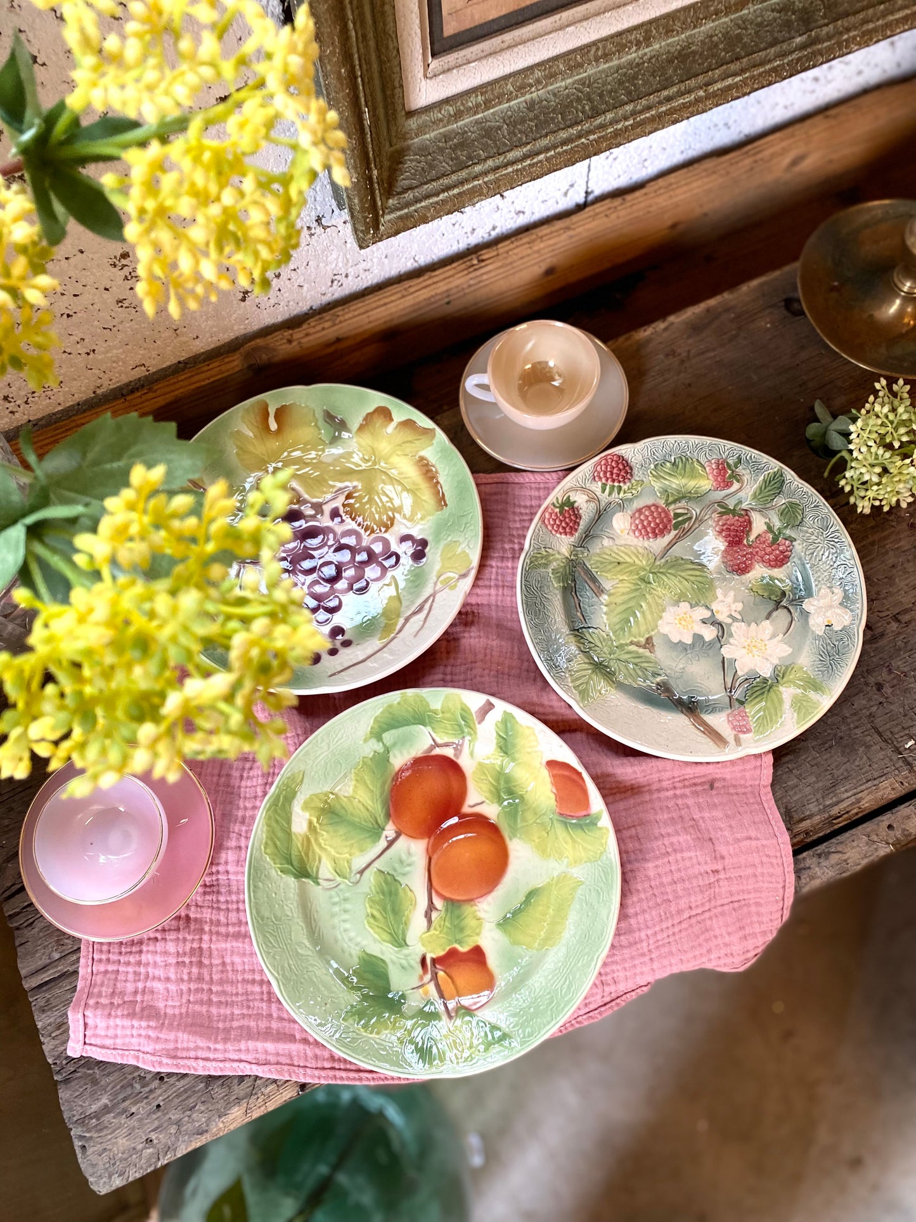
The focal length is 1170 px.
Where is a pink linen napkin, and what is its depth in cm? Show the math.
Pixel: (653, 815)
Edge pixels: (72, 1006), (771, 756)
Apparent size = √((771 − 72)² + (1006 − 756)²) = 742 px
True size ≈ 42.3 cm
Depth = focal length × true size ÷ apparent size = 1170 × 42.3 ÷ 742 = 66.7 cm
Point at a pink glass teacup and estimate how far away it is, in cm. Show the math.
Pixel: (100, 841)
Edge pixels: (39, 871), (163, 810)
Apparent size = √((163 − 39)² + (871 − 810)²) = 138 px
True size ≈ 7.7 cm
Depth = focal length × true size ÷ apparent size = 1170 × 7.7 ÷ 138 = 65.3 cm
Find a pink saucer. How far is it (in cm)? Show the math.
Pixel: (159, 884)
Edge pixels: (39, 908), (213, 827)
Apparent size = √((213 − 39)² + (908 − 827)²) = 192 px
True size ≈ 10.6 cm
Depth = focal length × true size ÷ apparent size = 1170 × 10.6 ÷ 192 = 64.6 cm
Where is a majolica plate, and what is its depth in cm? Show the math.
Pixel: (433, 883)
Edge pixels: (407, 1077), (458, 692)
Apparent size = √((458 − 407)² + (1077 − 692)²) = 388 px
True size ≈ 21.6 cm
Depth = focal length × true size ÷ apparent size = 1170 × 21.6 ÷ 388 = 65.1 cm
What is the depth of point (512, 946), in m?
0.648
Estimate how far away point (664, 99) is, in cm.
66.4
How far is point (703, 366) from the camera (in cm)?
76.4
